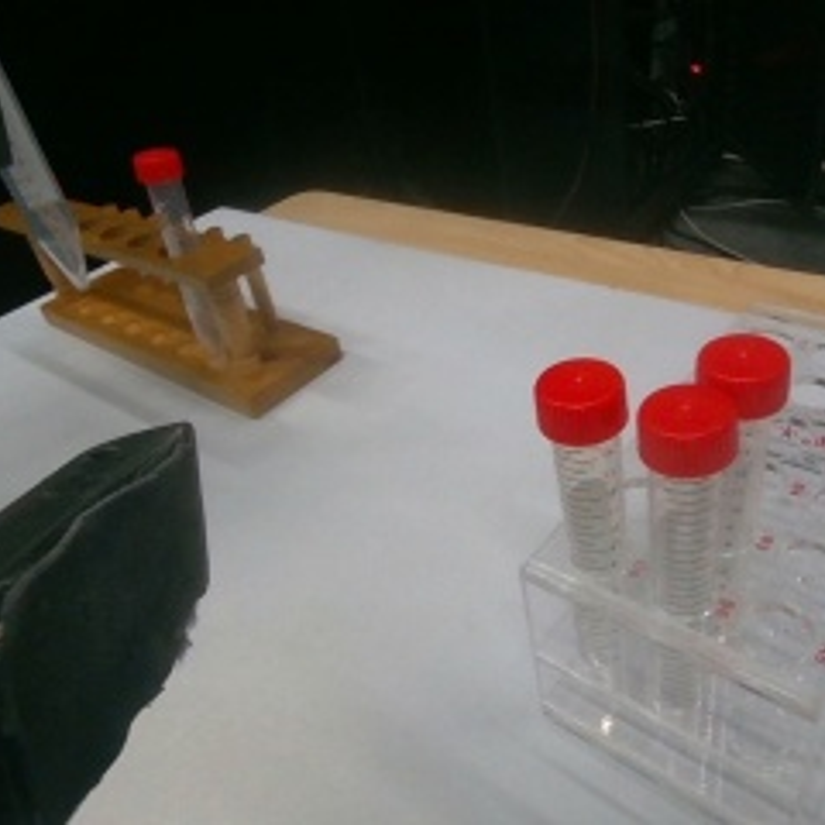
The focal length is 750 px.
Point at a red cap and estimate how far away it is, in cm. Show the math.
Position in the image: (579, 386)
Edges: (536, 407), (625, 396)
Size in the image = √((625 - 536)² + (407 - 396)²) = 90 px
True size ≈ 2.0 cm
Distance from the camera = focal length · true size / size in the image = 750 · 2.0 / 90 = 16.7 cm
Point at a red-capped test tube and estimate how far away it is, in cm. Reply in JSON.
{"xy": [744, 366], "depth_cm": 16.6}
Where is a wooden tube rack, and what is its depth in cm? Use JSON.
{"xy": [122, 314], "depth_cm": 49.4}
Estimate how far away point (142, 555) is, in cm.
7.5
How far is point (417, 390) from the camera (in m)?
0.400
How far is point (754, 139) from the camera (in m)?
1.850
